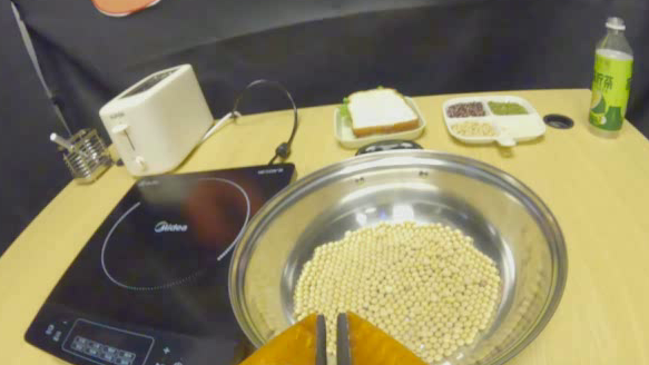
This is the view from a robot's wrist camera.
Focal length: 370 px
Which is closer: the spot at [219, 78], the spot at [192, 184]? The spot at [192, 184]
Which is closer: the spot at [560, 176], the spot at [484, 200]? The spot at [484, 200]
Which is closer: the spot at [36, 246], the spot at [363, 89]? The spot at [36, 246]
I'd like the distance from the camera to the spot at [591, 253]. No need to be exact. 293mm
Any idea how far the spot at [484, 200] is from the spot at [36, 246]? No need to be exact. 713mm
